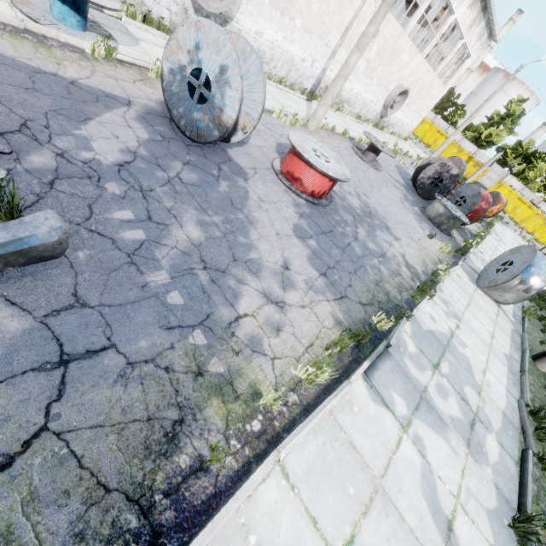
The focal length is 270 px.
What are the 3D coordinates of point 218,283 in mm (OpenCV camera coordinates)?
(-784, 154, 3953)

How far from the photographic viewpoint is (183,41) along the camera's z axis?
17.1 feet

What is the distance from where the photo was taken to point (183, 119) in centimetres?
595

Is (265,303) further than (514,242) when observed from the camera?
No

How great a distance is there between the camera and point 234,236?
4793mm

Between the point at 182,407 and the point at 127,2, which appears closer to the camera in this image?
the point at 182,407

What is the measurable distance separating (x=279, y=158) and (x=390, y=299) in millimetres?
5023

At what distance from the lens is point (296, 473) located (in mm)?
2877

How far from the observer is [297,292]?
4.73 m

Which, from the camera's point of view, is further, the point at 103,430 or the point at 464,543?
the point at 464,543

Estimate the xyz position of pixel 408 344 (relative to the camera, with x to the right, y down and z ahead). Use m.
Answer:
(2.71, 1.43, 5.48)

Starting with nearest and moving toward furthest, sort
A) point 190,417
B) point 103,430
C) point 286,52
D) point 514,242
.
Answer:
point 103,430
point 190,417
point 286,52
point 514,242

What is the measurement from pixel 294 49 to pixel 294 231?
12.8 meters

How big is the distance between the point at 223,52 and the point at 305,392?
19.3 ft

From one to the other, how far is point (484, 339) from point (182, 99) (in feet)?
31.6

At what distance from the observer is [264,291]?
4324mm

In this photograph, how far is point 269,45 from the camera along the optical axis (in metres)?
12.7

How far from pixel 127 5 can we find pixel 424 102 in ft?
88.2

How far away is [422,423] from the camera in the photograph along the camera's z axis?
14.1 feet

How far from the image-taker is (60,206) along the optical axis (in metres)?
3.42

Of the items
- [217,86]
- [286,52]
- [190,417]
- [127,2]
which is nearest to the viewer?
[190,417]

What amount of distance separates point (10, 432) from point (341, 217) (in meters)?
7.50

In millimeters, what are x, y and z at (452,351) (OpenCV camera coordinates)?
(4098, 1782, 6230)
